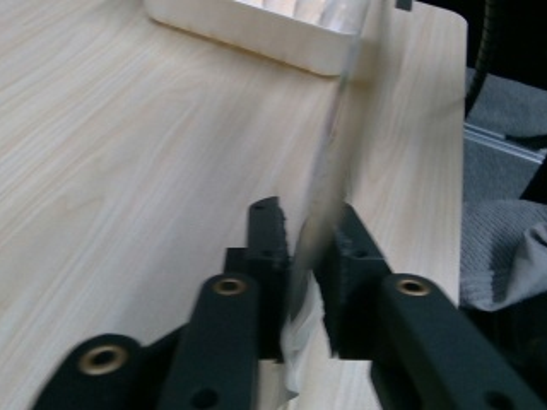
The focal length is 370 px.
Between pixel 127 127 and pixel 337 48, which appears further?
pixel 337 48

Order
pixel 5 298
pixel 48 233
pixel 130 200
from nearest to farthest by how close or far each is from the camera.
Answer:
pixel 5 298
pixel 48 233
pixel 130 200

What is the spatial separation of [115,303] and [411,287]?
174mm

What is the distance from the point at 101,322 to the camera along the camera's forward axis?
19.3 cm

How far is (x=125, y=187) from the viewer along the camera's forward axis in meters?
0.25

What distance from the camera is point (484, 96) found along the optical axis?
5.214 ft

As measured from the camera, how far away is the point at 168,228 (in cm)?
23.4

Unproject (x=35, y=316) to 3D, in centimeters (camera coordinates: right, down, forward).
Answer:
(-12.5, 5.9, 19.0)

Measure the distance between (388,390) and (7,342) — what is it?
0.20 metres

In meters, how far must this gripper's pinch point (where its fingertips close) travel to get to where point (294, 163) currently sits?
0.17

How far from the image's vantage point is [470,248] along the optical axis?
0.37m

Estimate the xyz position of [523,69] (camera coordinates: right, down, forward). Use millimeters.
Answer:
(912, -495, 1362)

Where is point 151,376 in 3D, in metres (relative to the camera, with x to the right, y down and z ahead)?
(-0.020, 0.028, 0.061)

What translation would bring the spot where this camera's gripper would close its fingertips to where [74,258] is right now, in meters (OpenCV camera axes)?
(-0.123, 0.024, 0.099)

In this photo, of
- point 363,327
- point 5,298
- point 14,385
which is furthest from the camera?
point 5,298

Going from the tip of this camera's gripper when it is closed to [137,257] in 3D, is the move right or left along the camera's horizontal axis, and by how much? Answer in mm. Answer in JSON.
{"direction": "left", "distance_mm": 88}

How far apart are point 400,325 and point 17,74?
358mm

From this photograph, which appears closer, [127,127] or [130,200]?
[130,200]

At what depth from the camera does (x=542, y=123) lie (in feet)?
5.01

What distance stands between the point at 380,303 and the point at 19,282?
0.21 m

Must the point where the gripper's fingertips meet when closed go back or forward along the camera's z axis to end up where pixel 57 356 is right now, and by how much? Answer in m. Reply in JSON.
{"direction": "forward", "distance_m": 0.067}

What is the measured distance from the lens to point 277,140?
0.30 metres

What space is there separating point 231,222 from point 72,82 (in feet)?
0.62

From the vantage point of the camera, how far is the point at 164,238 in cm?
22.9

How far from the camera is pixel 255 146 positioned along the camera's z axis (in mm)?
290

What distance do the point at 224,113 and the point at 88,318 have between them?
18.7 cm
